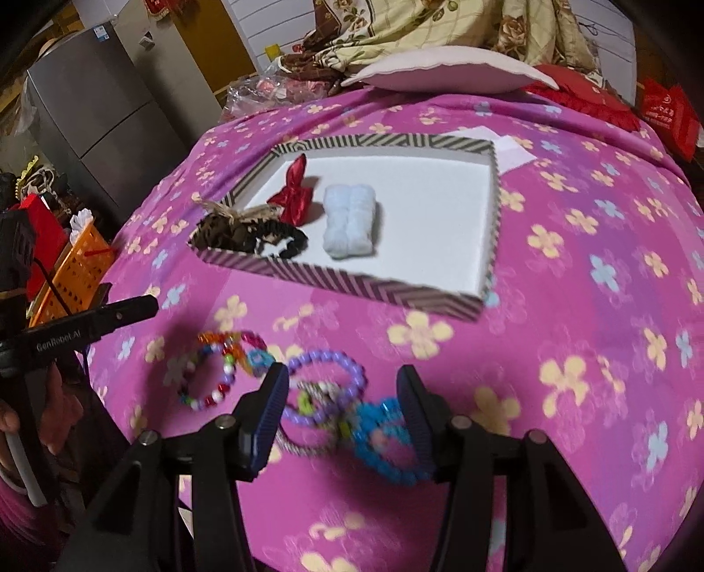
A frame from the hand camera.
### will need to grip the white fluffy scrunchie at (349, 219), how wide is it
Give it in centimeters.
4.3 cm

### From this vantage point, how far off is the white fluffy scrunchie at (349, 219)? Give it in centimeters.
22.8 cm

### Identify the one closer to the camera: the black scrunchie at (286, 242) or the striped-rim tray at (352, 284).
the striped-rim tray

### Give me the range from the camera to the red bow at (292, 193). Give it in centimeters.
30.4 cm

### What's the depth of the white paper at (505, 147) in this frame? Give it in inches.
11.0 in

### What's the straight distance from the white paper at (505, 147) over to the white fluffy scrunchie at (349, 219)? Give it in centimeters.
27.2 cm

